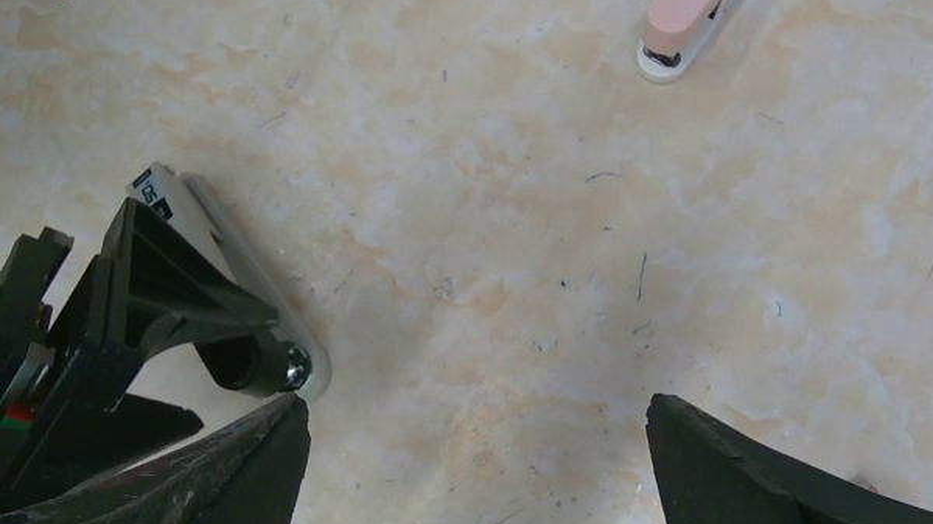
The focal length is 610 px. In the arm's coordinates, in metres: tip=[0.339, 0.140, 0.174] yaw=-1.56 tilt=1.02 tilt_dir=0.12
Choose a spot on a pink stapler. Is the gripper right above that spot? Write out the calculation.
Pink stapler: at (692, 3)
Where the gripper would land: (541, 407)
Error right in the image ≈ 0.074 m
Error up in the image ≈ 0.179 m
Image right, in the arm's axes = (cos(yaw), sin(yaw)) = (cos(-1.56), sin(-1.56)) = (0.011, -1.000)
Image up, in the arm's axes = (-sin(yaw), cos(yaw)) = (1.000, 0.011)
Move = error right × image right + error up × image up = 0.074 × (0.011, -1.000) + 0.179 × (1.000, 0.011) = (0.180, -0.072) m
Target = tip + move = (0.339, 0.140) + (0.180, -0.072) = (0.519, 0.068) m
Distance to move = √(0.180² + (-0.072)²) = 0.194 m
Lined up (within 0.02 m)? 0.194 ≥ 0.02, so no
